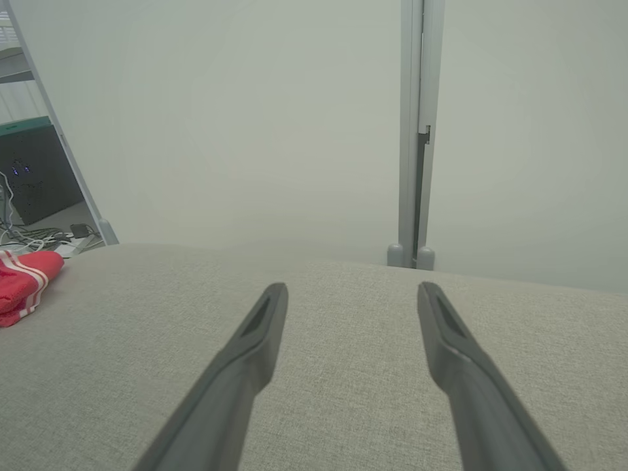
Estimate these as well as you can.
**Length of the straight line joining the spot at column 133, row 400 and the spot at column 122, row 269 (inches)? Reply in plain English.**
The estimated distance from the spot at column 122, row 269 to the spot at column 133, row 400 is 11.4 inches.

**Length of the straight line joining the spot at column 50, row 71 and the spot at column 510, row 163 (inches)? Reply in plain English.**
The estimated distance from the spot at column 510, row 163 to the spot at column 50, row 71 is 46.0 inches.

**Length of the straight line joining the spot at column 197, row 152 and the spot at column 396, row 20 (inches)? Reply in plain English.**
The estimated distance from the spot at column 396, row 20 to the spot at column 197, row 152 is 21.8 inches.

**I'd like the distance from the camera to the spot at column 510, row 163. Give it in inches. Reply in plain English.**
The distance between the lens and the spot at column 510, row 163 is 23.1 inches.

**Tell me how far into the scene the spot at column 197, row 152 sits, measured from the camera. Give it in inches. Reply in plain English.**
The camera sees the spot at column 197, row 152 at a depth of 34.4 inches.

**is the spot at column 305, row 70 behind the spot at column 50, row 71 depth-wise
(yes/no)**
No

